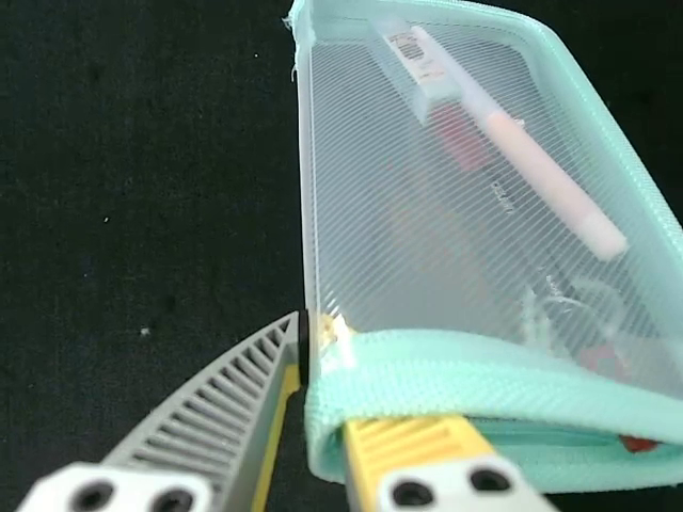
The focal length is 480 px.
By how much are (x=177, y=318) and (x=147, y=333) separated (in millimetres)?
17

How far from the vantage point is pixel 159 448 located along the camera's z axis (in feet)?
0.254

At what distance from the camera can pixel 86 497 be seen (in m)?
0.066

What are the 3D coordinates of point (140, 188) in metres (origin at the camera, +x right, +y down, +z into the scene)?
(-0.094, -0.031, 0.241)

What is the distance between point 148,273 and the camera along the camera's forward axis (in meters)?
0.242

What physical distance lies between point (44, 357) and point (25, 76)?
14.0cm

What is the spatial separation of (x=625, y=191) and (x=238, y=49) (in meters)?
0.184

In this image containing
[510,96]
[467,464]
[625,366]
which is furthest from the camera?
[510,96]

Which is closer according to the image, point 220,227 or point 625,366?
point 625,366

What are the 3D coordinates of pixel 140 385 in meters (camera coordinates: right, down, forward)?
(-0.095, 0.068, 0.243)

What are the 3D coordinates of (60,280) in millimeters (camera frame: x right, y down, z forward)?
(-134, 15, 242)

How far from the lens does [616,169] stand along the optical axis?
17.7 centimetres

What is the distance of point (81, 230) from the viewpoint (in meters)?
0.242

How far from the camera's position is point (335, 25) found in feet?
0.698

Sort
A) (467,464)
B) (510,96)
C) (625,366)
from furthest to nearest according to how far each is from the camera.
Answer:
(510,96) > (625,366) > (467,464)

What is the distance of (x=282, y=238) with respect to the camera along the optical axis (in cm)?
24.2

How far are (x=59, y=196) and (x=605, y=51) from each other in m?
0.281

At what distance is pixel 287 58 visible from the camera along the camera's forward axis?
9.59 inches

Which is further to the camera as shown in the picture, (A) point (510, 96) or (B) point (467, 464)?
(A) point (510, 96)

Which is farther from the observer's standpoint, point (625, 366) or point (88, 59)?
point (88, 59)

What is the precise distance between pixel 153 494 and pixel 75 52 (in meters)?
0.241

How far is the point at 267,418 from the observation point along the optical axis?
9.2 cm

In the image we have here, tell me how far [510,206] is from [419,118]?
0.166 feet
